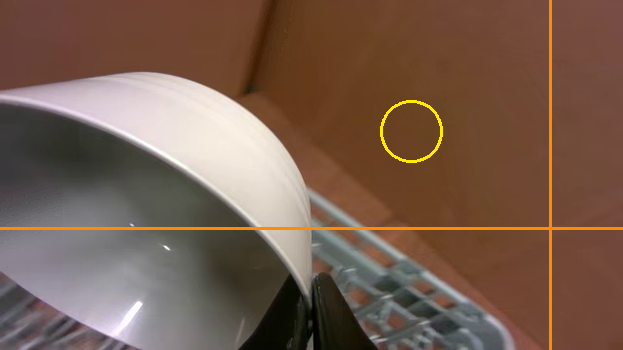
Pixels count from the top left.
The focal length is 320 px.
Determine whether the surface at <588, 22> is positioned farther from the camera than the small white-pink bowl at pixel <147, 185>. yes
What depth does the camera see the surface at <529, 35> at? 35.1 centimetres
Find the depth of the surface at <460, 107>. 42.7 centimetres
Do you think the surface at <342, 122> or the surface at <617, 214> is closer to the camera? the surface at <617, 214>
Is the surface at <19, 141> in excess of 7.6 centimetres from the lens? yes
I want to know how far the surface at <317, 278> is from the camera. 8.8 centimetres
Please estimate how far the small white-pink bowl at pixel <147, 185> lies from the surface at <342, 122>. 45.0 centimetres
